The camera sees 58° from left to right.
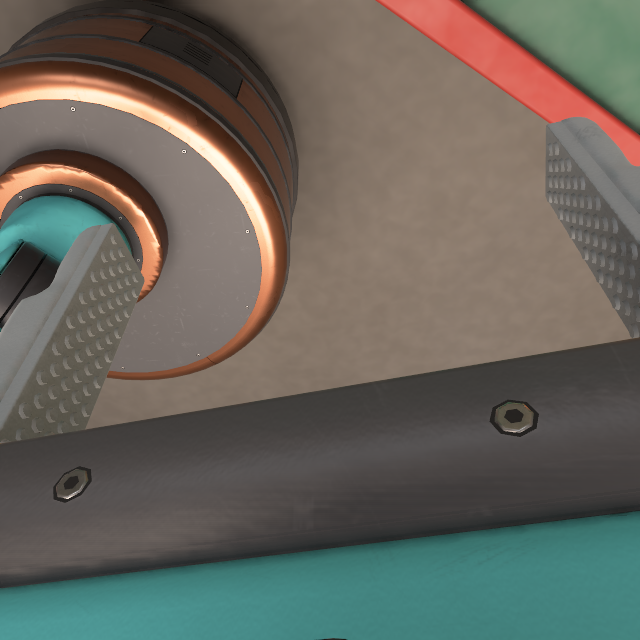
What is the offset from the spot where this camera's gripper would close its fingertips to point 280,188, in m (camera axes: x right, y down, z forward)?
(-0.066, -0.186, 0.787)

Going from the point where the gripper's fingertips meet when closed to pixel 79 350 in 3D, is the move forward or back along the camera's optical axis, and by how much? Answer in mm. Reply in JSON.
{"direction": "back", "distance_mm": 25}

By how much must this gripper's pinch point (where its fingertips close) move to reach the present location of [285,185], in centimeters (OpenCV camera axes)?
(-6.1, -20.2, 83.7)

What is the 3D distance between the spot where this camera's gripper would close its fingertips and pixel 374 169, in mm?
1187

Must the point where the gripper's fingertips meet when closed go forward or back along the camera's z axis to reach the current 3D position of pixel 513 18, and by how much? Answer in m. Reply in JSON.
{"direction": "forward", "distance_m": 0.259}

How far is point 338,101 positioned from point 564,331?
2.964 ft

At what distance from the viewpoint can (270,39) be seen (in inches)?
43.89

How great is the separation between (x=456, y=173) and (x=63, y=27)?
0.822 m

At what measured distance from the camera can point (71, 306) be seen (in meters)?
0.126

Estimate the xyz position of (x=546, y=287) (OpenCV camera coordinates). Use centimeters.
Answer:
(59.2, -8.5, 150.1)

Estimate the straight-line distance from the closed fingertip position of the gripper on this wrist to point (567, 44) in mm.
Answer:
368

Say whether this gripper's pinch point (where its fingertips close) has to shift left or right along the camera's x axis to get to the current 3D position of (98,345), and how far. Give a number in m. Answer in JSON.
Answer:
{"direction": "left", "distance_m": 0.053}

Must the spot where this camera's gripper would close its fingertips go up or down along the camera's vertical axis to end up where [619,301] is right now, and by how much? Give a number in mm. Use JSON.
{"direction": "down", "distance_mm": 25}

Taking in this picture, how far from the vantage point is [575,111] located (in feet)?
1.443

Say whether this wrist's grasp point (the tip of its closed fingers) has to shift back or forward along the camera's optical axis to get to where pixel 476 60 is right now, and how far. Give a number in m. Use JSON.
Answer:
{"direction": "forward", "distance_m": 0.266}

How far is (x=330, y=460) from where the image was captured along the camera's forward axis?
0.061 meters

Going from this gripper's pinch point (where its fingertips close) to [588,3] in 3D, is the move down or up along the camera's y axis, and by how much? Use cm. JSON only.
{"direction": "up", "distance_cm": 19.3}

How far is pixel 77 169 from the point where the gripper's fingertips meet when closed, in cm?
71.9

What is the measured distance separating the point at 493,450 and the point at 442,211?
135.6cm

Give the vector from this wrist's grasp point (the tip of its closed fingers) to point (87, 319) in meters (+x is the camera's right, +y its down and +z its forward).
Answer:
(-0.055, 0.029, -0.018)
